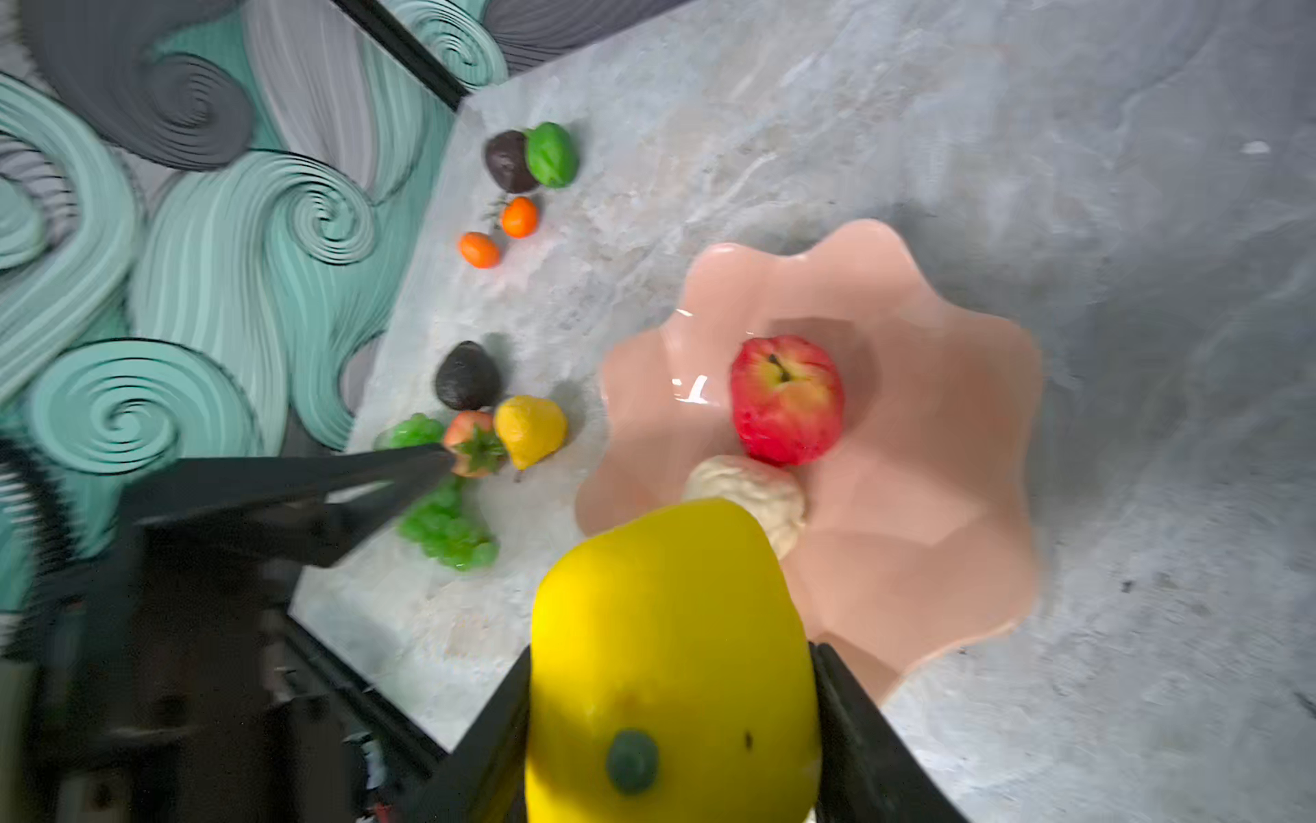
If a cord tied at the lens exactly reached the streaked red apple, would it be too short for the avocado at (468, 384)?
yes

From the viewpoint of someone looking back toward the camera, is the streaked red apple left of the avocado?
yes

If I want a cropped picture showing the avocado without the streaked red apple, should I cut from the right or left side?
right

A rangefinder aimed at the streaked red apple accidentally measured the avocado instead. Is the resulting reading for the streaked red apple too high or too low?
too high

